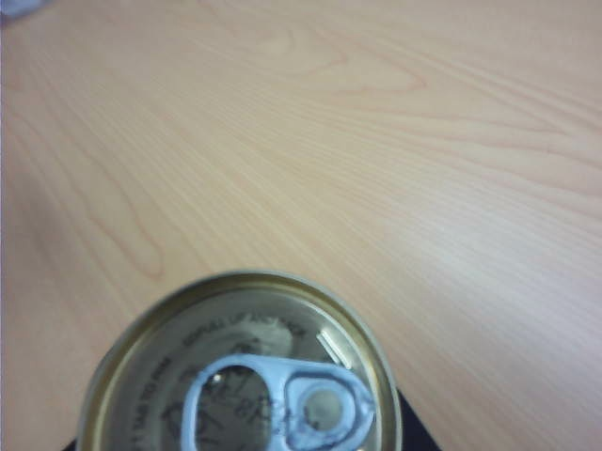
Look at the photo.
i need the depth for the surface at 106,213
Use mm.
I'd estimate 295 millimetres.

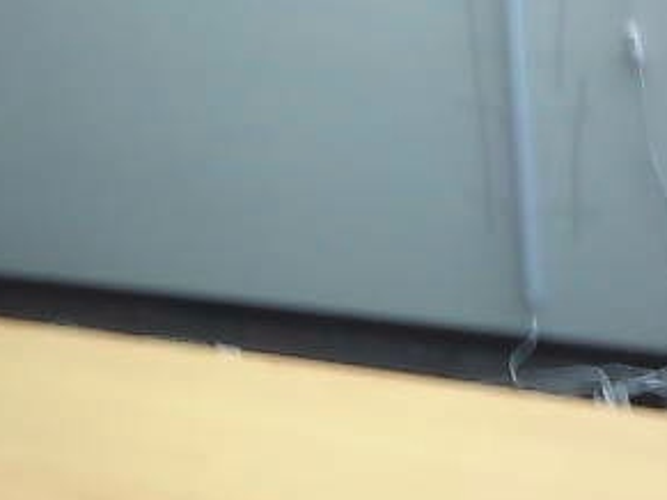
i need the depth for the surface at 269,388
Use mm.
I'd estimate 834 millimetres.

